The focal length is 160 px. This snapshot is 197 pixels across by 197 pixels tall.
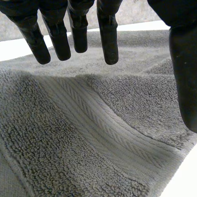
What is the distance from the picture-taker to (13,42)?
0.588 metres

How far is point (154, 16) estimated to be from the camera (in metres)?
0.910

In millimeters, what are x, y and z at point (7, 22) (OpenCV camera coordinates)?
(-327, -272, 600)

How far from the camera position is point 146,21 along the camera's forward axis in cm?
89.4

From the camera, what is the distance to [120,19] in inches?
32.01

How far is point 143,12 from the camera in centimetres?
86.3

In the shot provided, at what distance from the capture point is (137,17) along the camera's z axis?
855 millimetres

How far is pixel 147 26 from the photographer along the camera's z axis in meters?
0.733

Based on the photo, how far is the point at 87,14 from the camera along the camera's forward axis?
0.724 meters

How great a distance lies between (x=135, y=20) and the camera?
2.820 feet
